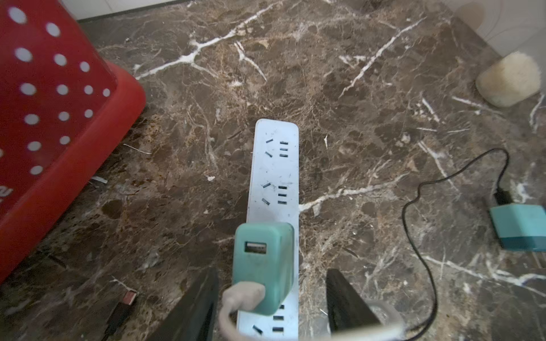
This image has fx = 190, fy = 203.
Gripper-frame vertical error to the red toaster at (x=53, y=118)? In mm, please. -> up: 60
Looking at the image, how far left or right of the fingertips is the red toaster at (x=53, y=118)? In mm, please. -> left: 143
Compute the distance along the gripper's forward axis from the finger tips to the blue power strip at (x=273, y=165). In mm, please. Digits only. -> 95
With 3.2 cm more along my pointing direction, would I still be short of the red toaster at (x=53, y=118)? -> yes
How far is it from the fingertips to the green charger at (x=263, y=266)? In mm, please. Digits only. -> 6
